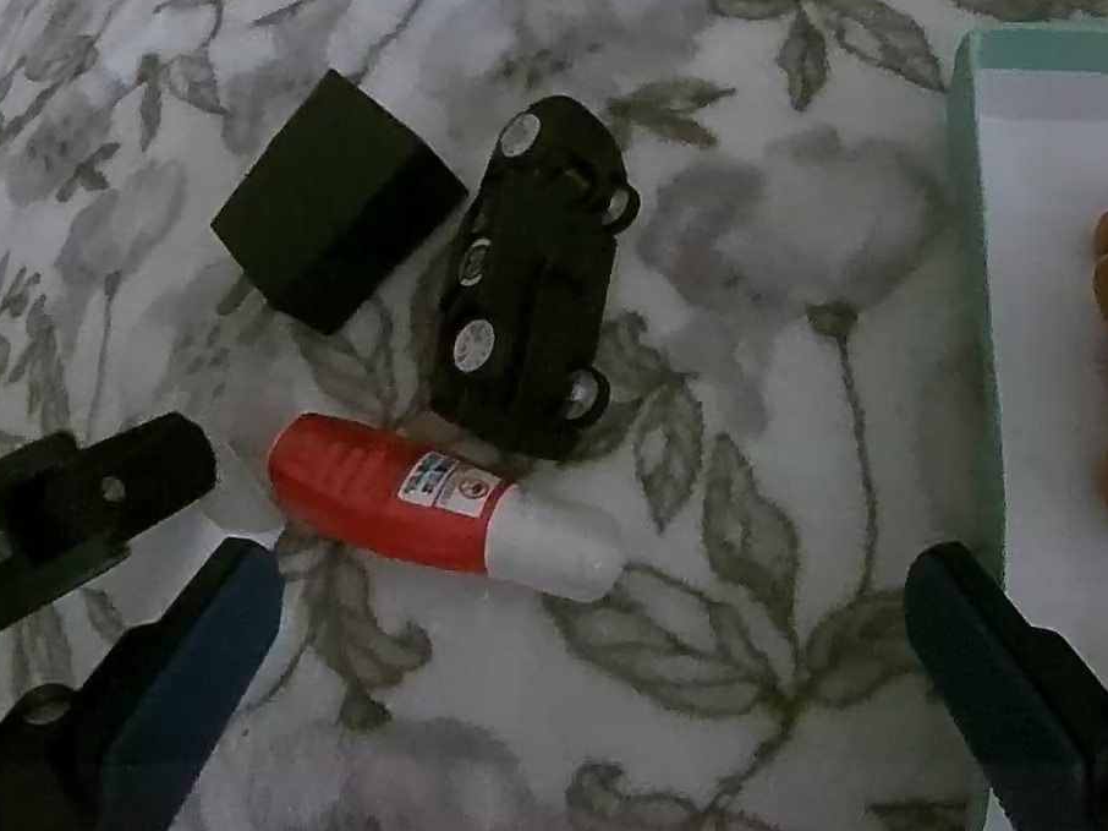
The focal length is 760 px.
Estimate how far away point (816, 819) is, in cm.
11.9
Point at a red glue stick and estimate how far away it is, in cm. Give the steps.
Pixel: (365, 486)
Edges: (427, 564), (463, 460)
Apparent size = sqrt((463 - 427)**2 + (564 - 460)**2) = 110 px
True size ~ 2.2 cm
Depth = focal length * true size / apparent size = 760 * 2.2 / 110 = 15.2 cm
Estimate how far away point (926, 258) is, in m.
0.151
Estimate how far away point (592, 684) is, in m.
0.140
